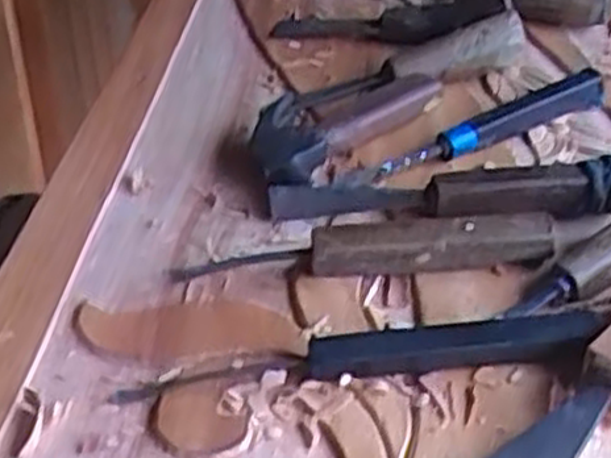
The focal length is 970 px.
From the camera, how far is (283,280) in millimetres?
558

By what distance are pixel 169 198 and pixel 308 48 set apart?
21.4 cm

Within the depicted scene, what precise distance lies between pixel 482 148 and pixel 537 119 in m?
0.059

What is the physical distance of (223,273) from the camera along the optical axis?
561 mm

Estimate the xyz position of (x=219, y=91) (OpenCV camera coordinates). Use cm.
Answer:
(-6.7, -10.6, 75.1)

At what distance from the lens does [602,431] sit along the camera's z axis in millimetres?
466

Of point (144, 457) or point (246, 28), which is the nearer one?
point (144, 457)

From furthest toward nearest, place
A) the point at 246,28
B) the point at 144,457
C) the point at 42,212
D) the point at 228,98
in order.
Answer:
the point at 246,28 → the point at 228,98 → the point at 42,212 → the point at 144,457

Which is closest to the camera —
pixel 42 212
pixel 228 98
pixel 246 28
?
pixel 42 212

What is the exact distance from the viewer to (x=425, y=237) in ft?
1.794

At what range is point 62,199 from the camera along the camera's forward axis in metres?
0.617

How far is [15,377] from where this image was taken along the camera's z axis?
1.646 ft

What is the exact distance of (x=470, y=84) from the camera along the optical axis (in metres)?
0.735

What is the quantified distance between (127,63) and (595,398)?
46.7 centimetres

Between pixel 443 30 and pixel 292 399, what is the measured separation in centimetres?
36.9

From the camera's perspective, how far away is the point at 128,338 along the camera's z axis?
52.4 centimetres

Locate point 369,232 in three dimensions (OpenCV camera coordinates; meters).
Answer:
(0.037, 0.002, 0.551)

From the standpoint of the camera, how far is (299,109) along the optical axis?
2.330 feet

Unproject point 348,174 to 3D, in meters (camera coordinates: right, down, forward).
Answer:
(0.028, -0.036, 0.637)

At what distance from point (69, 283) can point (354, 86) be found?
0.269m

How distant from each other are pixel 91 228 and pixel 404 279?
0.196 m

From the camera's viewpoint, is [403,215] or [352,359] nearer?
[352,359]

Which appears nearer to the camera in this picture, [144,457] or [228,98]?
[144,457]
